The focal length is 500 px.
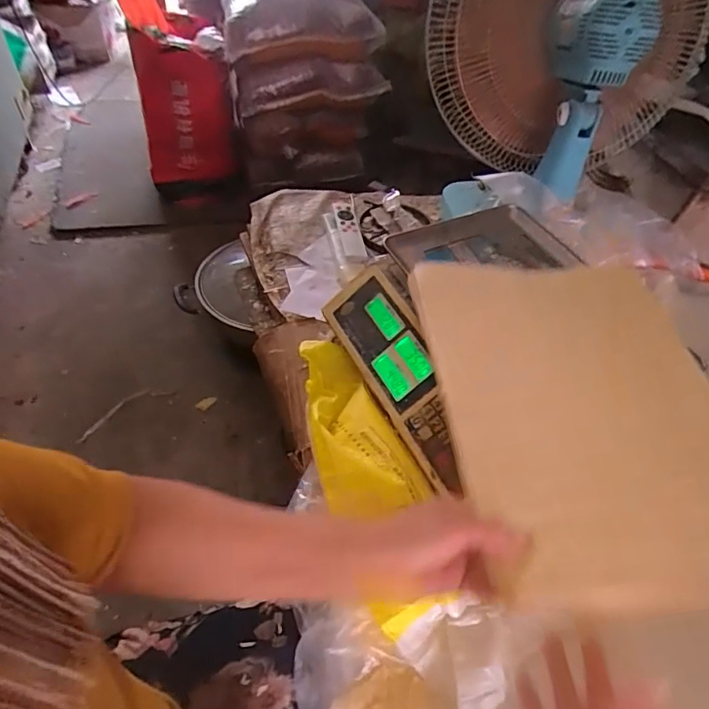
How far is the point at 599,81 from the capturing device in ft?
2.140

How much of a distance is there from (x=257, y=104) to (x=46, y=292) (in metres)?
0.816

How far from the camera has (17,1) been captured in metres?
1.868

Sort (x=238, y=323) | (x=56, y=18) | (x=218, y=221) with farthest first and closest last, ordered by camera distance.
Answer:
1. (x=56, y=18)
2. (x=218, y=221)
3. (x=238, y=323)

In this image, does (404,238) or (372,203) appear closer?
(404,238)

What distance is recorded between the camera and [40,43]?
1.881m

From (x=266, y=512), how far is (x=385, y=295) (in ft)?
1.128

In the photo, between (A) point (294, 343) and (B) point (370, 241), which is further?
(B) point (370, 241)

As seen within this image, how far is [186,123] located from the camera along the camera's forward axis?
1.499m

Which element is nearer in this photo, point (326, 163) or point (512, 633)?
point (512, 633)

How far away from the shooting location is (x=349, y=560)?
34.9 centimetres

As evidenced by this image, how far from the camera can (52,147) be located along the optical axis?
1.799 meters

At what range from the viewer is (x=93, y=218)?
61.19 inches

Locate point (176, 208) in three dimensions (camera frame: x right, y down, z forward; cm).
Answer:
(-56.3, -46.1, 157.3)

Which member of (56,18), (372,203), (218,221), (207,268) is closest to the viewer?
(372,203)

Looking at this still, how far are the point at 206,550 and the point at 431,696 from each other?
23.6 cm

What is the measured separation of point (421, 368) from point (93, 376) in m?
0.996

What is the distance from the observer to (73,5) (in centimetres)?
208.3

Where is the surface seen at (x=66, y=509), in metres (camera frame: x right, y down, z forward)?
(-0.191, 0.103, 0.330)

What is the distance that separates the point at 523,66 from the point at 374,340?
0.568 meters

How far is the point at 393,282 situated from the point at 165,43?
1.198 metres

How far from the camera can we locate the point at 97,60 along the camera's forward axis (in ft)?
7.233

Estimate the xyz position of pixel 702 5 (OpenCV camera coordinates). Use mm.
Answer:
(494, -496, 706)
